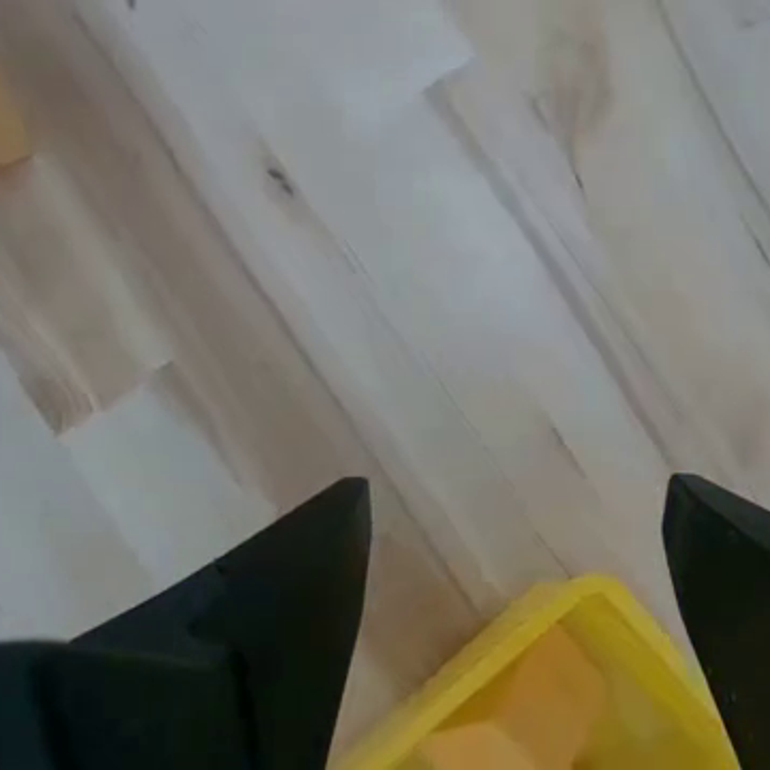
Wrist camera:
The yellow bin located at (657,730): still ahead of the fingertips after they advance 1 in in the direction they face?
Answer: Yep.
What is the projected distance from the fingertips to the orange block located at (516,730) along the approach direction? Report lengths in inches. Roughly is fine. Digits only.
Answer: 2
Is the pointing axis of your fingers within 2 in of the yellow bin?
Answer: Nope.
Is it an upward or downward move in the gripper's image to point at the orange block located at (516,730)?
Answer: down
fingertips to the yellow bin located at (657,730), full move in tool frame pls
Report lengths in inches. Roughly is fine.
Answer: 2 to the right / 5 down / 3 forward
